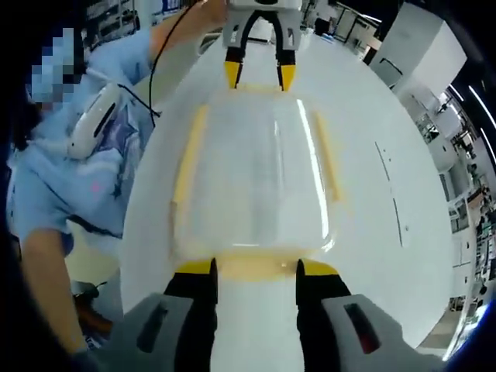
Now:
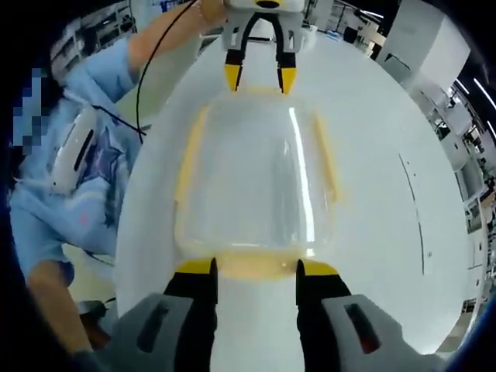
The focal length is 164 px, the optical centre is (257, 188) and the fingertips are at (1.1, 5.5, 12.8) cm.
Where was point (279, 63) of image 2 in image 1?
[279, 61]
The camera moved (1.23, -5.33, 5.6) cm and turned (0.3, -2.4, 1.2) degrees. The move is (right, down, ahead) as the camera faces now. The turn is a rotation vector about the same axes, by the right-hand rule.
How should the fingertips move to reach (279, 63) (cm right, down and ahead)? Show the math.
In image 1: (279, 61)
Lens distortion: too large to triangulate
Depth ≈ 16.5 cm
Right of the camera ≈ 2.8 cm
Down from the camera ≈ -16.2 cm
From the fingertips = (right, down, depth) - fingertips = (2.8, -16.2, 16.5) - (1.1, 5.5, 12.8) = (1.7, -21.7, 3.7) cm
Is that point where the fingertips would close? no
